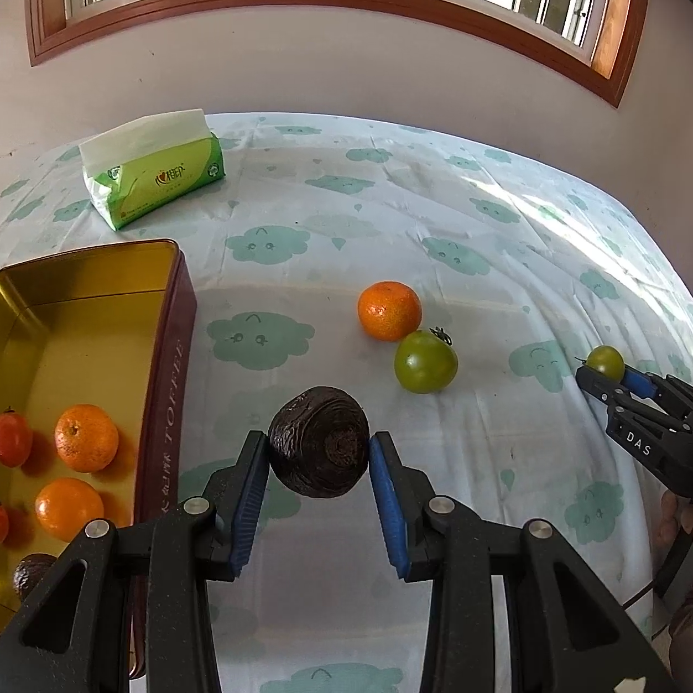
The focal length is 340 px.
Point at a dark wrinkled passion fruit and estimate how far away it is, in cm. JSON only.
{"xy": [319, 448], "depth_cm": 11.1}
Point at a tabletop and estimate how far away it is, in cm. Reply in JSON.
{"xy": [322, 226], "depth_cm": 28.4}
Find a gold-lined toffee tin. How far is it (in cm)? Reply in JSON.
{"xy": [46, 331], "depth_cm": 20.2}
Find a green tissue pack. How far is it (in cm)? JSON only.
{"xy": [156, 168], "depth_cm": 25.8}
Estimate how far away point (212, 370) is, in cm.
19.9
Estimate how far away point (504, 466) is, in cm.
17.7
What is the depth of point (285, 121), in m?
0.440
